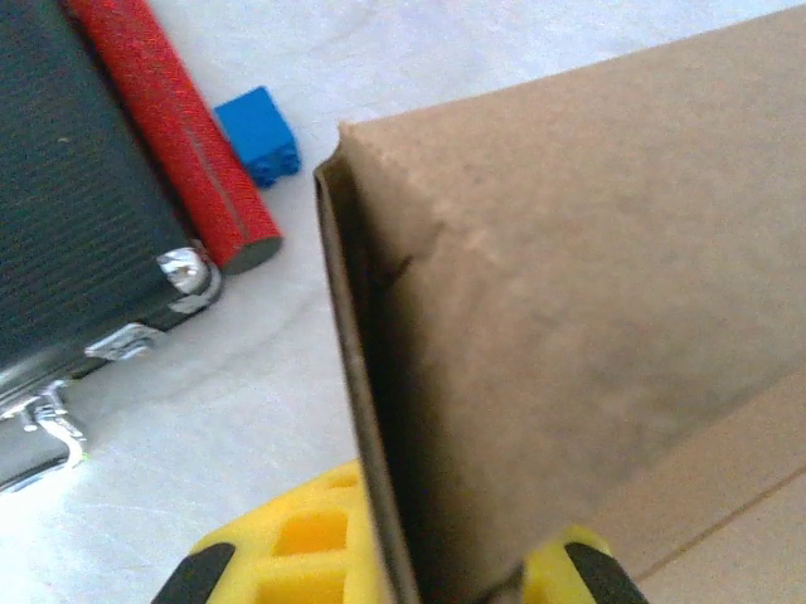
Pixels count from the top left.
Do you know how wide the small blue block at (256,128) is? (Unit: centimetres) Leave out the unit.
3.1

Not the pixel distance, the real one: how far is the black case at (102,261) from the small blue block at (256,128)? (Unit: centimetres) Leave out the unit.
10.7

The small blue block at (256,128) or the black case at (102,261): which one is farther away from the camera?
small blue block

